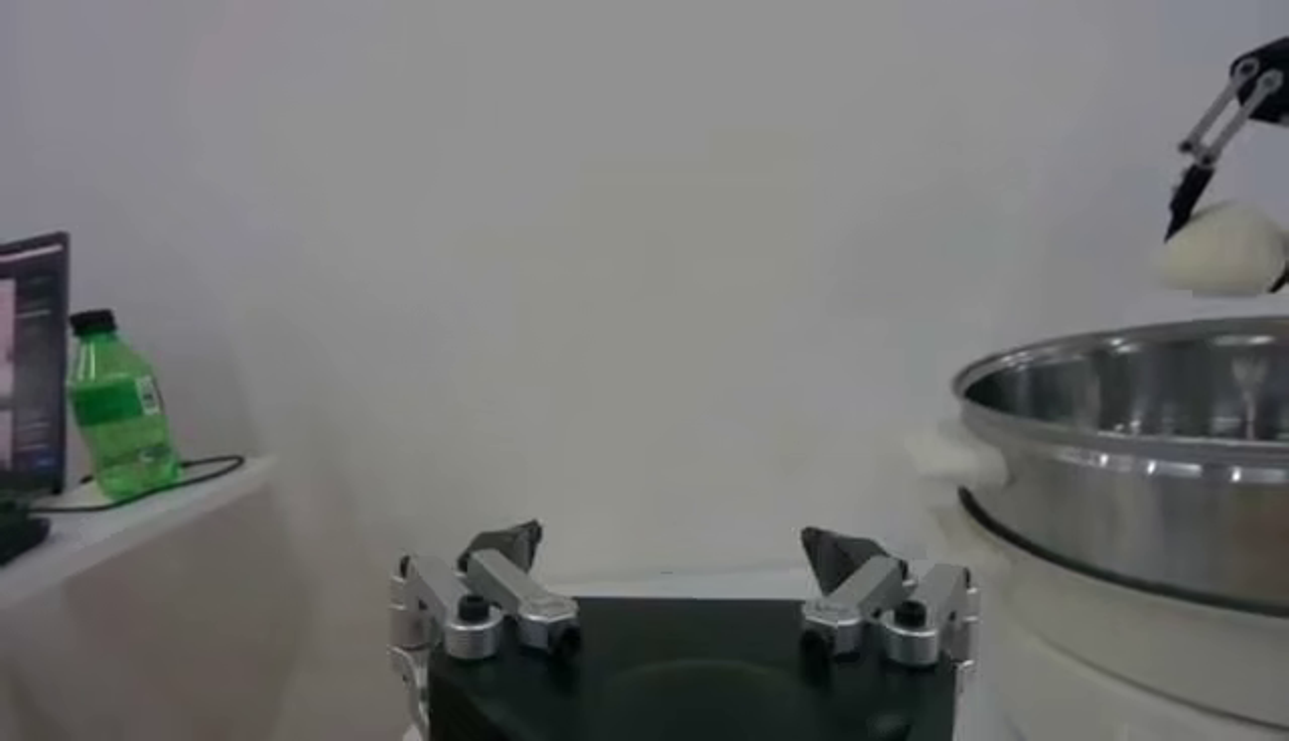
| depth to the green bottle | 59 cm |
| the green bottle major axis length | 17 cm |
